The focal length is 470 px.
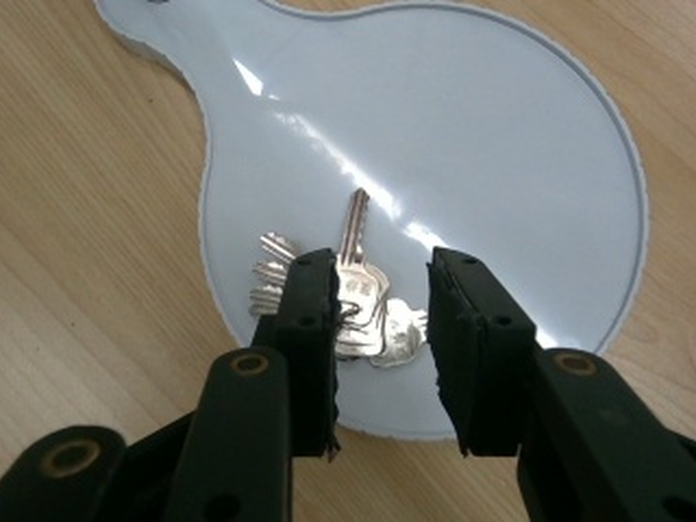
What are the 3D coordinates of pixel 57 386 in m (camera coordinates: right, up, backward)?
(-0.121, -0.052, -0.195)

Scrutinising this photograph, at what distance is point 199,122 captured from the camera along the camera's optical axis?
20.1 centimetres

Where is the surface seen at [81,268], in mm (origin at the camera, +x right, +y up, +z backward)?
(-113, -3, -199)

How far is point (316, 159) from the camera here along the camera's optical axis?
0.618 ft

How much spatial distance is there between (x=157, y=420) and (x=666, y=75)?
0.25 meters

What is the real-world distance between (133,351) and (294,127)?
0.372ft

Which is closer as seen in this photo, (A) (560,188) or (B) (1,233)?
(A) (560,188)

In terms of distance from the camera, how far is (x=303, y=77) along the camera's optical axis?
0.19m

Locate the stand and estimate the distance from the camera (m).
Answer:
(490, 140), 0.186 m

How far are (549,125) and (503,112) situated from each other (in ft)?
0.06

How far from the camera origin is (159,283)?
0.20m

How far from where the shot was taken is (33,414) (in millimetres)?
194

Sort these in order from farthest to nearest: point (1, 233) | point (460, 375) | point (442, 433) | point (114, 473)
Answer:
point (1, 233), point (442, 433), point (460, 375), point (114, 473)

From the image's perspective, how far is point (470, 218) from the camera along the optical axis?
183 mm

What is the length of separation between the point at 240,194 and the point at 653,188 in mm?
164

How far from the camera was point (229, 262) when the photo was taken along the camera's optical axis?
7.22 inches

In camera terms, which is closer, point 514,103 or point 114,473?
point 114,473

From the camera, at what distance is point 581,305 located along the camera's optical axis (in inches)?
6.94
